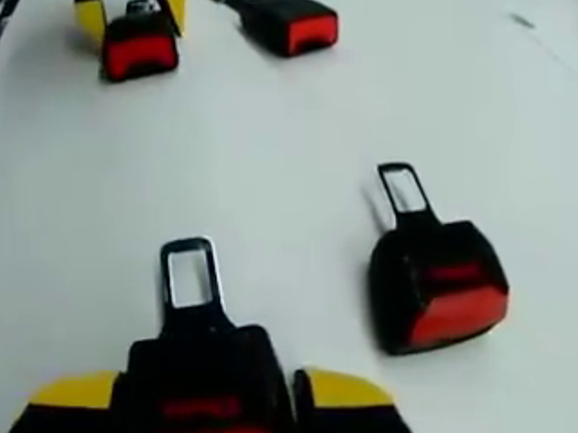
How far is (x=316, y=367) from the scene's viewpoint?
13.3cm

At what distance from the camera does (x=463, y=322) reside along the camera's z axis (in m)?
0.126

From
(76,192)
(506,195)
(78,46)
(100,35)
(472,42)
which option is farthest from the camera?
(472,42)

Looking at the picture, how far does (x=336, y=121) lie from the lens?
0.215 m

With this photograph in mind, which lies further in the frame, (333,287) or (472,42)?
(472,42)

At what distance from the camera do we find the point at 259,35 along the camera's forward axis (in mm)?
265

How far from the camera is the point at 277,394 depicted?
4.21 inches

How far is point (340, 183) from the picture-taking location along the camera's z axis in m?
0.187

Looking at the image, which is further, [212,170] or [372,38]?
[372,38]

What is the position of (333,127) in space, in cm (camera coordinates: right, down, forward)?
(2.6, -5.0, 21.2)

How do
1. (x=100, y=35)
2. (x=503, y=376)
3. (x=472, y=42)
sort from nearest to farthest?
(x=503, y=376), (x=100, y=35), (x=472, y=42)

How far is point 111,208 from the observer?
165mm

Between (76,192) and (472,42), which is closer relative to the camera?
(76,192)

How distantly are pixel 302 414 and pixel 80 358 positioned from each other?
0.087m

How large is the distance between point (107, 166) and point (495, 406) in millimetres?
216

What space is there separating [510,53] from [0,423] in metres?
0.465

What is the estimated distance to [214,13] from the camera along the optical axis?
29.8 cm

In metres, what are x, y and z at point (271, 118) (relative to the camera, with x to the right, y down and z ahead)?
(-0.009, -0.056, 0.212)

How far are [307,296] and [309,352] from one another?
0.076ft

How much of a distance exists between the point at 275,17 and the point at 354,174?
0.130m

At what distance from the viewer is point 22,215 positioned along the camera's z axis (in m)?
0.157

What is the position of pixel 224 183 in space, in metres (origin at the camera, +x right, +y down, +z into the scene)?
(-0.030, -0.016, 0.180)

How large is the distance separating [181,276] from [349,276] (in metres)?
0.069
